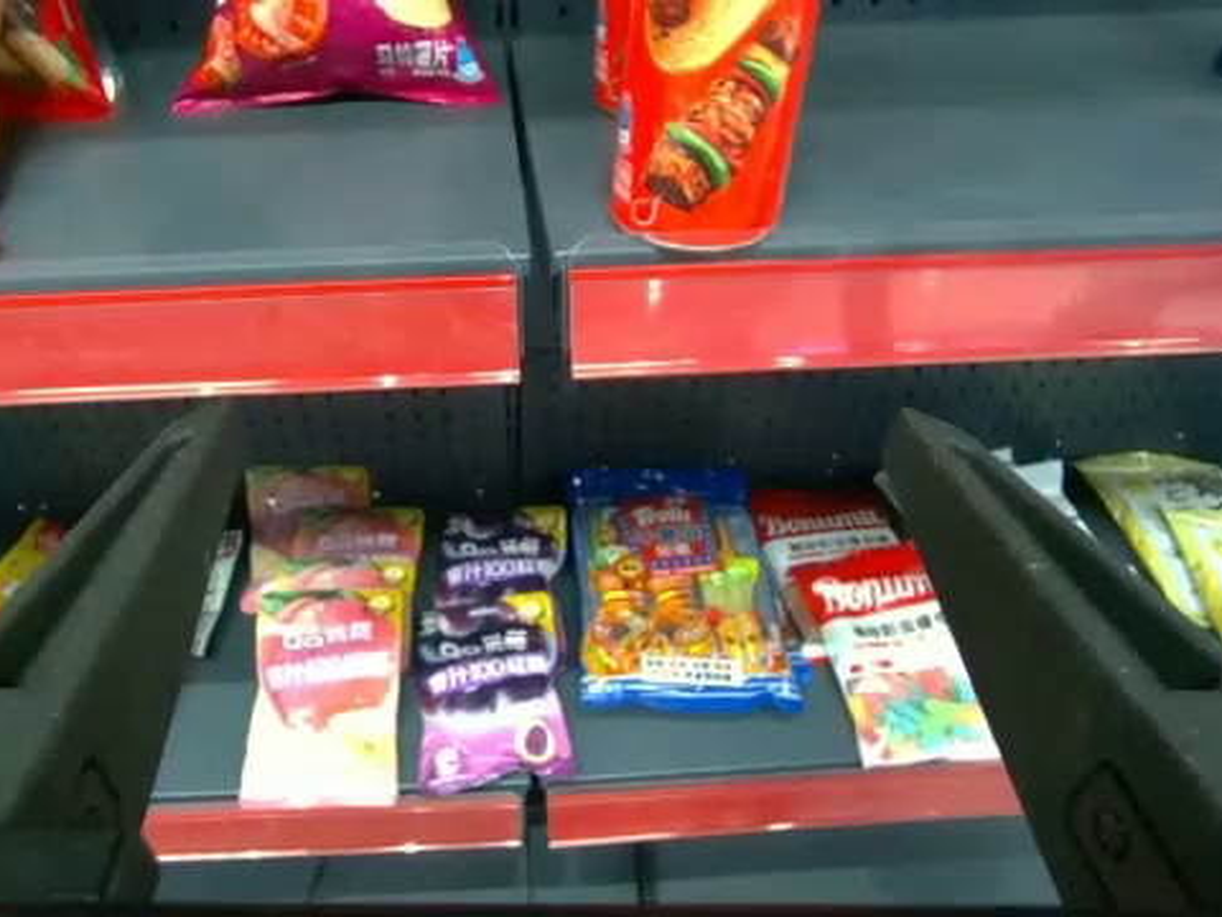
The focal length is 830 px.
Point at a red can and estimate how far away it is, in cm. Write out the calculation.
Location: (719, 52)
Edges: (620, 110), (795, 130)
Size in pixels = √((795 − 620)² + (130 − 110)²) = 176 px
Actual size ≈ 6.0 cm
Distance = focal length × actual size ÷ size in pixels = 830 × 6.0 ÷ 176 = 28.3 cm
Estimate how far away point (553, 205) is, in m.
0.332
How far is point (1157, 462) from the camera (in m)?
0.792
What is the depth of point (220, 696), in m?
0.641
